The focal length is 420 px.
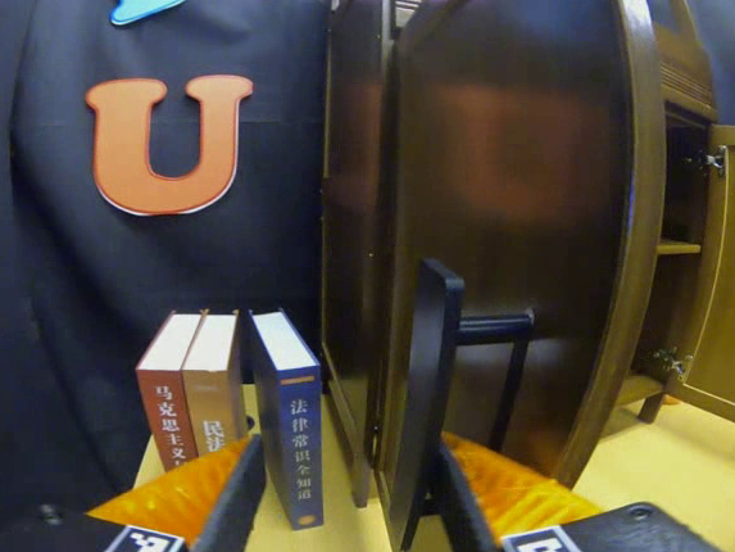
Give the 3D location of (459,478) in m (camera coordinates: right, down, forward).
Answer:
(0.028, 0.069, 0.107)

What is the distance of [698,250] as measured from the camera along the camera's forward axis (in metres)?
0.471

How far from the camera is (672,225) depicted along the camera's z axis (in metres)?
0.532

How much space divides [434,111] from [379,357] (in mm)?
242

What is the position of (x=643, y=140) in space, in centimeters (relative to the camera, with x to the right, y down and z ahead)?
(6.6, -3.6, 7.7)

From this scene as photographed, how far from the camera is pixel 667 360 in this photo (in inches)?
21.23

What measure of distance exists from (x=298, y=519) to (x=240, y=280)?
0.498 meters

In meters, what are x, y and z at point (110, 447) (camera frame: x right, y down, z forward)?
(-0.579, 0.451, 0.727)

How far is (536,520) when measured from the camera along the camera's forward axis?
0.263ft

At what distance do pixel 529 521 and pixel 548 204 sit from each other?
0.347 feet

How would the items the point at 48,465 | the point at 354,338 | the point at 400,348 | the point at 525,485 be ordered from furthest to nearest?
the point at 48,465 > the point at 354,338 > the point at 400,348 > the point at 525,485

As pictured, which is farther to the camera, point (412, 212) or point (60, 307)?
point (60, 307)

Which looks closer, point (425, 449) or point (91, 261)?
point (425, 449)

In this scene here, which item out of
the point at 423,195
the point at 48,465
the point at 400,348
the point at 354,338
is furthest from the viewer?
the point at 48,465

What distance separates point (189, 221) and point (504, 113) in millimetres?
658

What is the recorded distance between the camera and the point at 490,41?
0.143 meters

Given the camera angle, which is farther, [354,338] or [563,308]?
[354,338]

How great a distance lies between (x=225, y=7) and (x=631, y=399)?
1073mm

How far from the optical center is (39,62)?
1.556 feet

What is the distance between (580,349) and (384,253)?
247 millimetres

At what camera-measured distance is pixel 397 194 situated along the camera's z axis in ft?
1.042

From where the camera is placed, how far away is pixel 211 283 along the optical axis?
725 mm

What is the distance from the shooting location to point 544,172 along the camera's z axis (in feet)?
0.398
